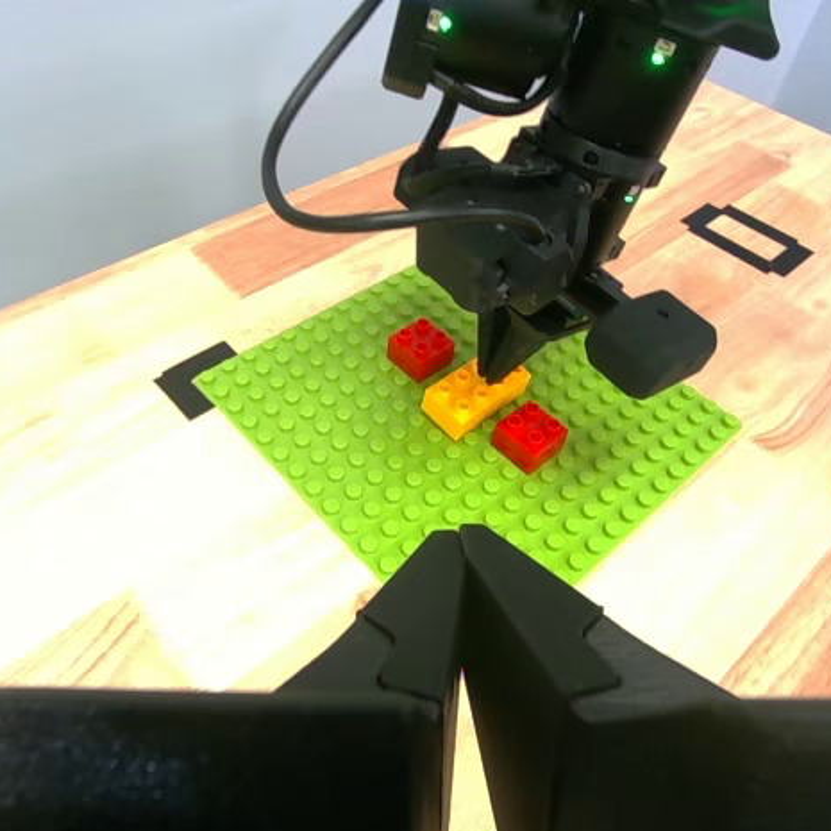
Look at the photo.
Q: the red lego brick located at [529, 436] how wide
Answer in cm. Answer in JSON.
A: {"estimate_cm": 3.5}
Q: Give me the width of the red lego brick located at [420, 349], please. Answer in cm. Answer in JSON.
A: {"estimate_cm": 3.7}
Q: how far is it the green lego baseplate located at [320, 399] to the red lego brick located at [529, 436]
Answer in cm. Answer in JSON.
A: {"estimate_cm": 13.0}
